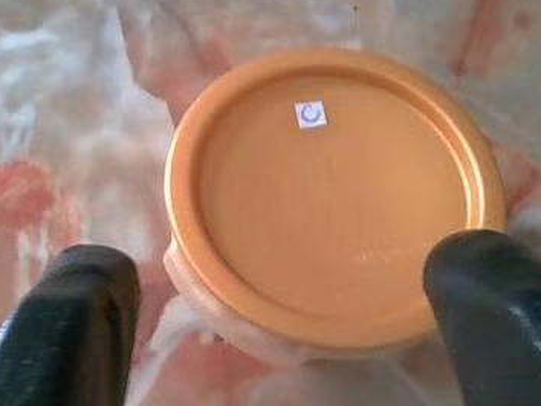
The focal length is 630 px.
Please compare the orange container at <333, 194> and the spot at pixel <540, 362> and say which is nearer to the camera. spot at pixel <540, 362>
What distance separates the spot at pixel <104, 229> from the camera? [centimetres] 26.4
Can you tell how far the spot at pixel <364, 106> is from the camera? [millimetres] 243
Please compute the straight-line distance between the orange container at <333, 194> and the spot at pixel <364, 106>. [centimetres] 4.0
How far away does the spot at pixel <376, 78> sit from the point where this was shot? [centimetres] 24.2
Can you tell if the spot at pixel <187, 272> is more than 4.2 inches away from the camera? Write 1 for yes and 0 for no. 1
